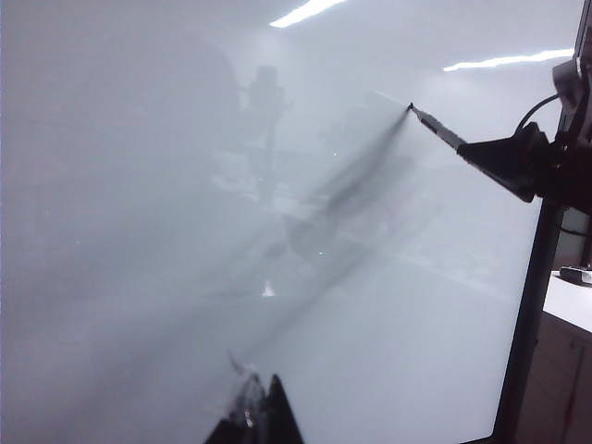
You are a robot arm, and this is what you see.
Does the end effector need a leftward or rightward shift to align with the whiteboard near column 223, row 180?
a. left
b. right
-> a. left
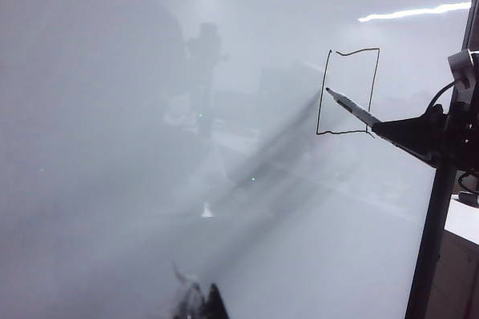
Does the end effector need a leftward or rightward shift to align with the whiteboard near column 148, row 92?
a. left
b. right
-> a. left
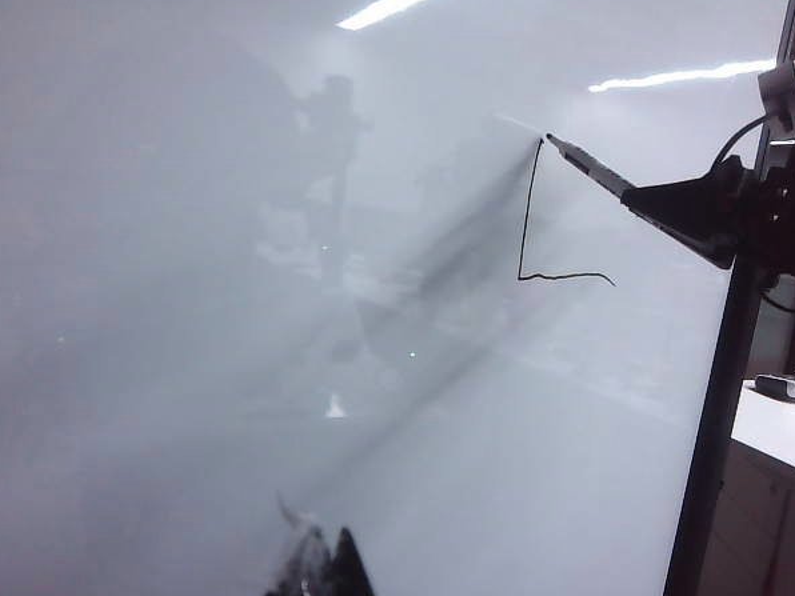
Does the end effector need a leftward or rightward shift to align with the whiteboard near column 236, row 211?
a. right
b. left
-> b. left
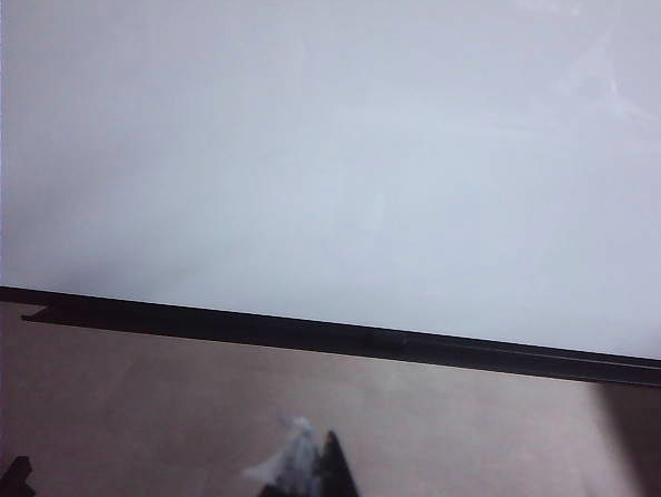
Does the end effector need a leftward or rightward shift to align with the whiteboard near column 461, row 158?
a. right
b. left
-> a. right
